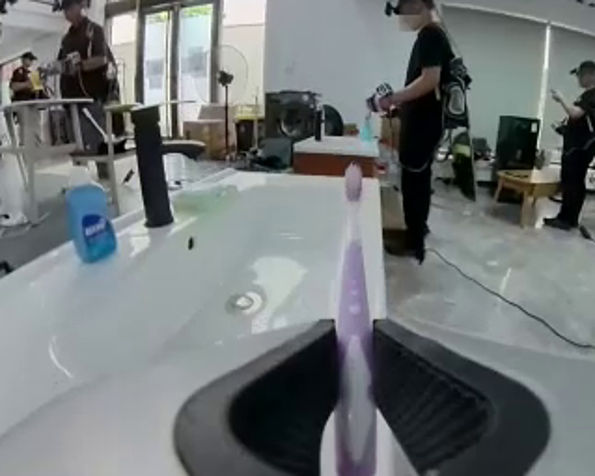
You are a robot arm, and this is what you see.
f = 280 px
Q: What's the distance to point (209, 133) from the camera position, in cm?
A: about 361.5 cm
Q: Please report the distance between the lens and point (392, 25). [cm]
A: about 282.7 cm
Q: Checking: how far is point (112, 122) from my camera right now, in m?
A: about 1.584 m
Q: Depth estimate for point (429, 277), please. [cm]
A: about 165.3 cm
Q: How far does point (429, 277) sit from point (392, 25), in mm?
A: about 3248 mm
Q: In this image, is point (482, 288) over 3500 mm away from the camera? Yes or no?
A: no
